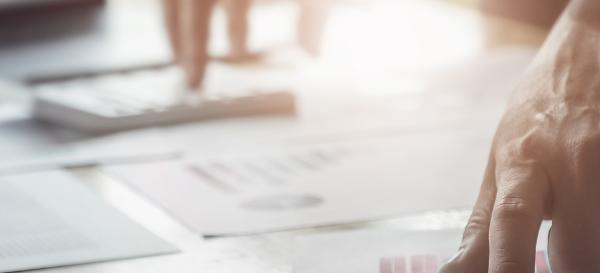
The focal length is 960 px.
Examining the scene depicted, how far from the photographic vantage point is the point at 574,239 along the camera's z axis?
1.49ft

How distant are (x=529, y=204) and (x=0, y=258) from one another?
0.30 m

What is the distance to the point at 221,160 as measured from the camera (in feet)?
2.49

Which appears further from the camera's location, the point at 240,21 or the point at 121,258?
the point at 240,21

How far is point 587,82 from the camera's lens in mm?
500

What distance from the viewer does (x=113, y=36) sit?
133cm

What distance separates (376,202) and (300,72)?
1.64 feet

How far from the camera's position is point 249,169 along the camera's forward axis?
729mm

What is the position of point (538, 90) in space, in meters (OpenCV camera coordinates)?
(0.13, -0.02, 0.52)

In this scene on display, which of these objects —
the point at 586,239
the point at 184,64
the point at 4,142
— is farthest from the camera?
the point at 184,64

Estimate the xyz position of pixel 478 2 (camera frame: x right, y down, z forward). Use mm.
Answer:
(303, -228, 1615)

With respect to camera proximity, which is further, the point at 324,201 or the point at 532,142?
the point at 324,201

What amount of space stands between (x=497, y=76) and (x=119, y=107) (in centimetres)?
40

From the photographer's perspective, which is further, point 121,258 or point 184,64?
point 184,64

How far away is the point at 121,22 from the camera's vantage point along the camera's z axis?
1440 millimetres

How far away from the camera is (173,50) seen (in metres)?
1.16

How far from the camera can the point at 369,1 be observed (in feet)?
3.57

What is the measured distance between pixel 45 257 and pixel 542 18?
3.53ft

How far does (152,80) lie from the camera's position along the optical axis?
1059 millimetres

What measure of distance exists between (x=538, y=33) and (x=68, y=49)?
2.04ft

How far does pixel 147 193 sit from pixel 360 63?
51 centimetres

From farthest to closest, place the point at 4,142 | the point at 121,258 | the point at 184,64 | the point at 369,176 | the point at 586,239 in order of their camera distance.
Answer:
1. the point at 184,64
2. the point at 4,142
3. the point at 369,176
4. the point at 121,258
5. the point at 586,239

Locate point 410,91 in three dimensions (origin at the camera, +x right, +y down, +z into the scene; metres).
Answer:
(0.11, -0.05, 0.98)
